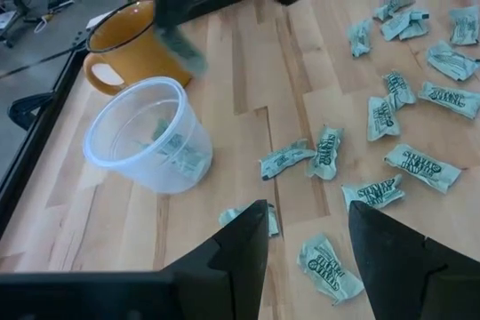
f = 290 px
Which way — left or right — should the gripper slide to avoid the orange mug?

right

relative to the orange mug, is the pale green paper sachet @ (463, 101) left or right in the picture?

right

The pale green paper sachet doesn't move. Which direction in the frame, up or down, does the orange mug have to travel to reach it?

down

